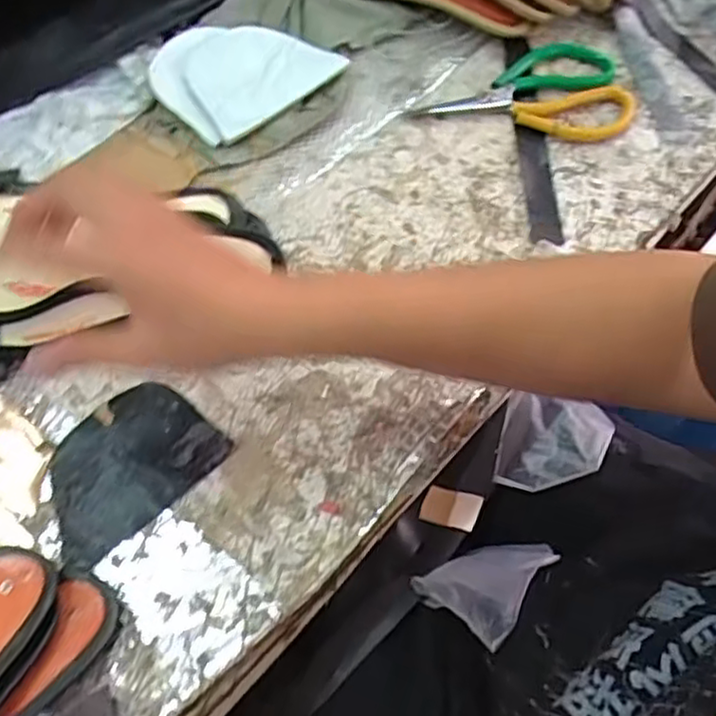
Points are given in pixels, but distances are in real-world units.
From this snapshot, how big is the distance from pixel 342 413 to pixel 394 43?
1.176ft

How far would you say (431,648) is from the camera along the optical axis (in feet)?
1.43

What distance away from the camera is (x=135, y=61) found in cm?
57.3

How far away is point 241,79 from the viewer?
564 mm

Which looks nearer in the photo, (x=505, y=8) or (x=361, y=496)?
(x=361, y=496)

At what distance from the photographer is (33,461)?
0.42m

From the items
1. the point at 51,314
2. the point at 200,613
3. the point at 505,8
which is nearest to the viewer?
the point at 200,613

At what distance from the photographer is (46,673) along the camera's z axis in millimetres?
360

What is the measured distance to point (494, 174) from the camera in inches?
21.42

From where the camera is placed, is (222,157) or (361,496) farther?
(222,157)

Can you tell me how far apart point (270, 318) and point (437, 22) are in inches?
15.80

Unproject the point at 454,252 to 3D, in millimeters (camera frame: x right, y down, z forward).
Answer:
(72, -78, 512)

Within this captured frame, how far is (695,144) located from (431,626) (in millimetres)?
423

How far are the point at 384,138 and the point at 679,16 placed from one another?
30.8 cm

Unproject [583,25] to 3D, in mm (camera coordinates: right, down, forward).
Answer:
(205, -302, 624)

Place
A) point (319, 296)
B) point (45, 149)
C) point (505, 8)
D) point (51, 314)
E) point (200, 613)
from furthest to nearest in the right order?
point (505, 8) > point (45, 149) > point (51, 314) > point (200, 613) > point (319, 296)

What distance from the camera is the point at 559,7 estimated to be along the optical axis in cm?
60.6

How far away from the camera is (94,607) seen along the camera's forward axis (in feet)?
1.25

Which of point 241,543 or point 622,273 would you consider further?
point 241,543

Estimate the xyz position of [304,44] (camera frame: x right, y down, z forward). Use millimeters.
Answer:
(-44, -260, 577)

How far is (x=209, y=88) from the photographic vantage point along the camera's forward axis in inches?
21.80

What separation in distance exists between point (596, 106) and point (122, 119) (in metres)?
0.38

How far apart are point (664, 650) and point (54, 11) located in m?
0.71
